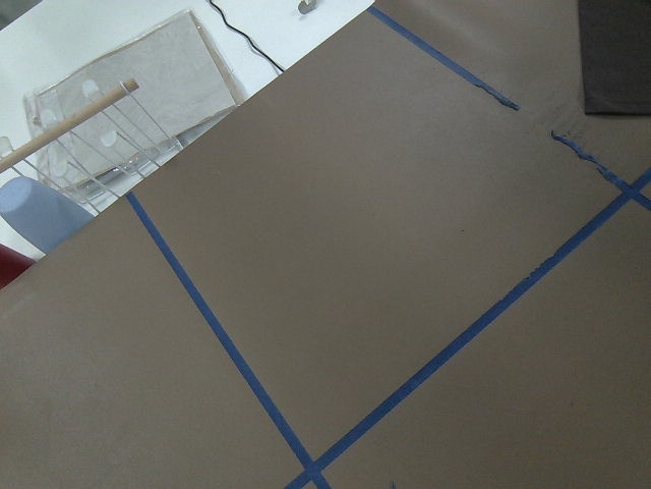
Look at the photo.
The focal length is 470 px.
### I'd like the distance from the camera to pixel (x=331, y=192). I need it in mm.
Approximately 534 mm.

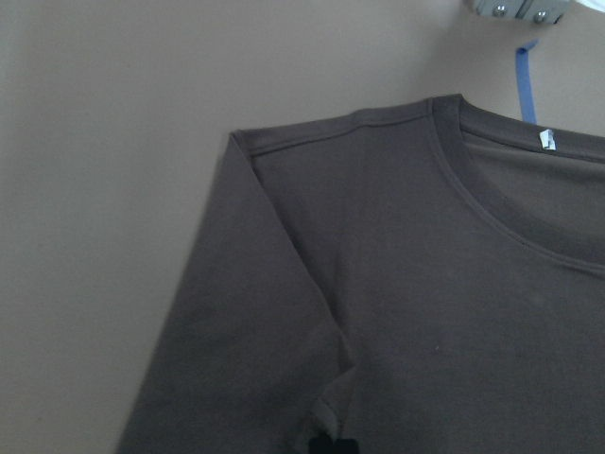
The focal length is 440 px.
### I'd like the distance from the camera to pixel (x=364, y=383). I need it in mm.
Approximately 225 mm.

